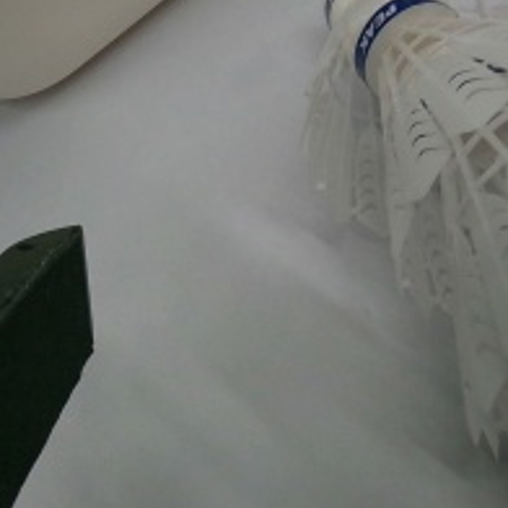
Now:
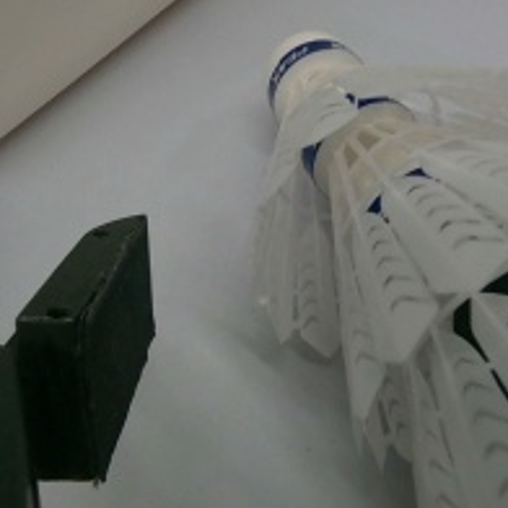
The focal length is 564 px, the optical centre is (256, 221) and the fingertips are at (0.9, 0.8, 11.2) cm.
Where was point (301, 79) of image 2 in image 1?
out of view
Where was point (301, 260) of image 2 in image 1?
[359, 156]
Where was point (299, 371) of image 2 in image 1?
[358, 249]
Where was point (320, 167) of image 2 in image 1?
[370, 71]
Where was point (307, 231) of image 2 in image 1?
[364, 133]
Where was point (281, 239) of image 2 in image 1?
[338, 137]
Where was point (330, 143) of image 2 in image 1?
[377, 47]
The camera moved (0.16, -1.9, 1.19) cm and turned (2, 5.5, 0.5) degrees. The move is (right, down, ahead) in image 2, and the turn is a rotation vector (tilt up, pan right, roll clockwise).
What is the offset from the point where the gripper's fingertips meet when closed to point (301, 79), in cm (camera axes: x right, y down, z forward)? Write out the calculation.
In image 1: out of view, so can't triangulate
Depth ≈ 12.9 cm
Right of the camera = (x - centre x) × depth / focal length = (301 - 256) × 12.9 / 564 = 1.0 cm
Down from the camera = (y - centre y) × depth / focal length = (79 - 221) × 12.9 / 564 = -3.2 cm
Offset = (right, down, depth) - fingertips = (1.0, -3.2, 12.9) - (0.9, 0.8, 11.2) = (0.1, -4.0, 1.7) cm
Between the fingers? no
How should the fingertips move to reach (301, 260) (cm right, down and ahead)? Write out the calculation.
In image 1: (359, 156)
Lens distortion: small
With the camera's turn undone = (359, 156) rotated by (-2, -5.5, -0.5) degrees = (303, 176)
Parallax in y = 176 - 260 = -84 px
Pixels from centre = 176 - 221 = -45 px
Depth = (focal length × move down - pixels from centre × move ahead) / parallax = (564 × (-1.9) - (-45) × 1.19) / (-84) = (-1071.6 - (-53.55)) / (-84) = -1018.05 / (-84) = 12.1 cm
Right of the camera = (x - centre x) × depth / focal length = (301 - 256) × 12.1 / 564 = 1.0 cm
Down from the camera = (y - centre y) × depth / focal length = (260 - 221) × 12.1 / 564 = 0.8 cm
Offset = (right, down, depth) - fingertips = (1.0, 0.8, 12.1) - (0.9, 0.8, 11.2) = (0.1, 0.0, 0.9) cm
Between the fingers? maybe
